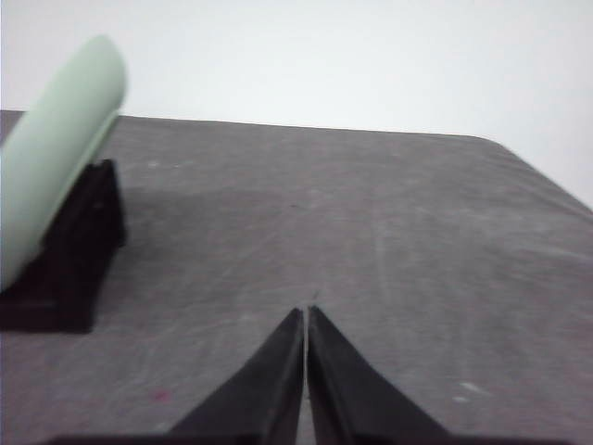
Question: Please determine whether the spot at [529, 297] is closer to the camera than the spot at [359, 85].
Answer: Yes

Question: What distance is the spot at [124, 235] from the camera at? Answer in meters. Digits only.
Answer: 0.378

Question: How far does the camera sit from the spot at [509, 56]? Answer in meters. Digits only.
Answer: 0.690

Question: Report the depth value at the spot at [185, 367]. Answer in meters. Digits only.
Answer: 0.269

Question: What's the range from the camera to the spot at [353, 33]? Answer in meters. Digits only.
Answer: 0.657

Question: distance the spot at [353, 33] and the spot at [529, 297]
Answer in meters. Digits only.
Answer: 0.477

Question: Estimate the camera's range to the spot at [244, 154]. Answer in meters. Digits only.
Answer: 0.592

Question: What distance is there between the spot at [244, 154] and the spot at [124, 235]? Answer in meters. Digits only.
Answer: 0.251

